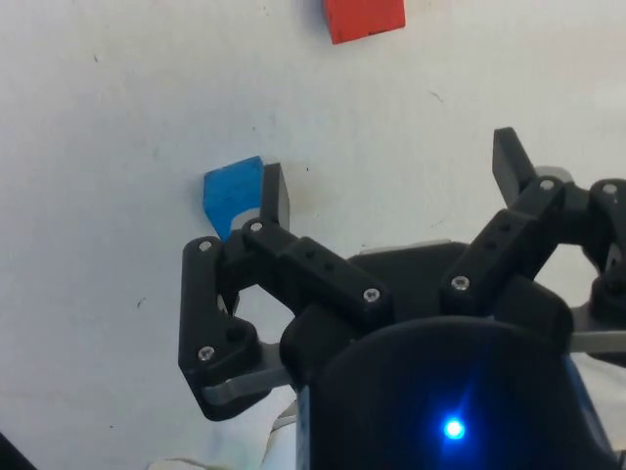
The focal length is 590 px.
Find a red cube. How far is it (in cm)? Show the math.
Pixel: (364, 19)
Edges: (326, 22), (405, 22)
Apparent size = 405 − 326 = 79 px
True size ≈ 5.1 cm
Depth = focal length × true size / apparent size = 590 × 5.1 / 79 = 38.1 cm
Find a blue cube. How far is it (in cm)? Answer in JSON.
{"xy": [232, 191], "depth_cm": 46.5}
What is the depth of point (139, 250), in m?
0.55
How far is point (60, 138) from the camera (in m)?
0.47
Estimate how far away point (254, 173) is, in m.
0.47
